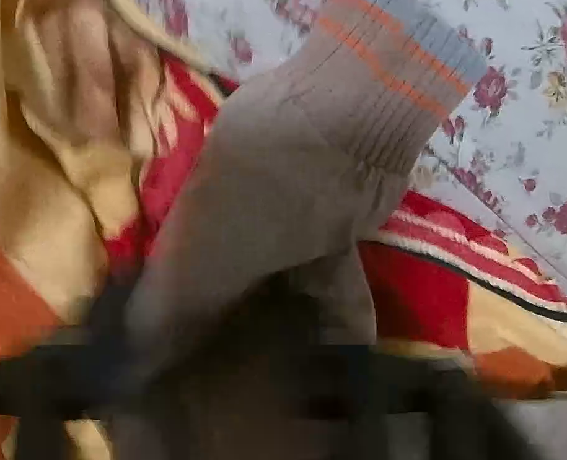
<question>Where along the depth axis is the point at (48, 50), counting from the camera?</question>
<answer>approx. 0.127 m</answer>
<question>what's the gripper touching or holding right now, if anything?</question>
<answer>looks like a grayish-brown sock</answer>
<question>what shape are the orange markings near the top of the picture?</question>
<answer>thin parallel bands</answer>
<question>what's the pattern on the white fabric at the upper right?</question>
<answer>small floral print</answer>
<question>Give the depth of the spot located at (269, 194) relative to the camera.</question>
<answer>approx. 0.103 m</answer>
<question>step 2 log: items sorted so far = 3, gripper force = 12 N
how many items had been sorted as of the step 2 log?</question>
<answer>3 items had been sorted.</answer>
